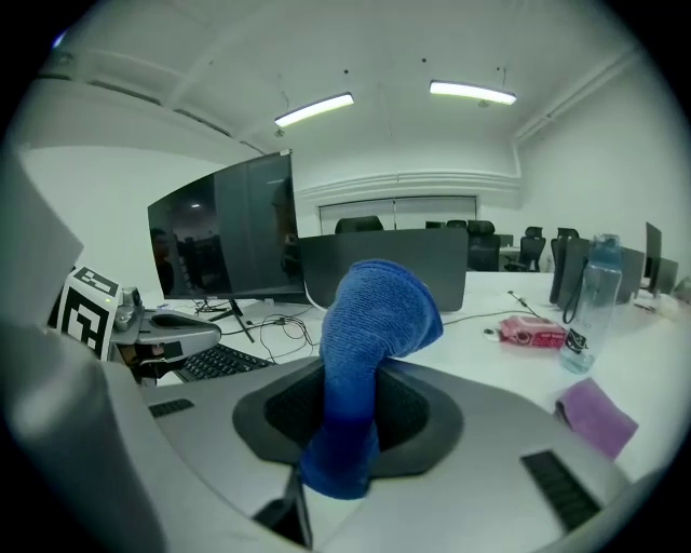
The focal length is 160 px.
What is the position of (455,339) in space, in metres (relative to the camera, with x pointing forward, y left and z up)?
(0.335, -0.252, -0.153)

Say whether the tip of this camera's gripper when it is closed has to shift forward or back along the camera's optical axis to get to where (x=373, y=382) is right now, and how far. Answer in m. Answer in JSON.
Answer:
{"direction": "back", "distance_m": 0.021}

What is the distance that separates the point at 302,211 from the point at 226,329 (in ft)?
12.405

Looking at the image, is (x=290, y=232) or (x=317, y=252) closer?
(x=290, y=232)

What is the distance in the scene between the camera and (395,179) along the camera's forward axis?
2.732 meters

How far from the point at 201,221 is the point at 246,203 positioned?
0.556 feet

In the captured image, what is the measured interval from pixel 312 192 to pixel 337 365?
3.821 metres

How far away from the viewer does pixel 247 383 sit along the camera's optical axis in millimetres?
56

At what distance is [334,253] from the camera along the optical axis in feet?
1.598

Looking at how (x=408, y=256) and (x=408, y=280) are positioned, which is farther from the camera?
(x=408, y=256)

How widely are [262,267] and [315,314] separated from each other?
22.6 cm

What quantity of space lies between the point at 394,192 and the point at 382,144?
98.8cm

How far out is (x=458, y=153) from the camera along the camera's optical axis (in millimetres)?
2212

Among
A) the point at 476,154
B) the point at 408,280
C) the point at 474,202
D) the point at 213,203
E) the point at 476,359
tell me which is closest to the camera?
the point at 408,280

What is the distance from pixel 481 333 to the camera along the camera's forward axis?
334 millimetres

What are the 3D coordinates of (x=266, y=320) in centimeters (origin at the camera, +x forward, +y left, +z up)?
(49.3, 27.4, -14.6)

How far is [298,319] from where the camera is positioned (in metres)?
0.492

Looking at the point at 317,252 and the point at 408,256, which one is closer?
the point at 408,256

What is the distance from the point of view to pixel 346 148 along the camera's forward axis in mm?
2801

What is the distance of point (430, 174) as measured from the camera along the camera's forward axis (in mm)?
2463

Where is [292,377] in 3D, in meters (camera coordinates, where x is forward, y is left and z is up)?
(0.069, 0.028, -0.049)

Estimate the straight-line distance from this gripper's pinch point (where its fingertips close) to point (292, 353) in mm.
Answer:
289

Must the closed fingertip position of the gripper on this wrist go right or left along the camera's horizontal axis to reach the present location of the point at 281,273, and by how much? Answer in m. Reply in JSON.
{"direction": "left", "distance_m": 0.167}

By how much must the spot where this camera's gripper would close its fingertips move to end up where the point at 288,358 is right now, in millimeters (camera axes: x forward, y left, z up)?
(215, 125, -126)

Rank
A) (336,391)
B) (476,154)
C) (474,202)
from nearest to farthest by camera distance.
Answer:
(336,391), (476,154), (474,202)

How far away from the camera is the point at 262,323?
471 mm

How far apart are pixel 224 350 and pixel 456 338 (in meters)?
0.541
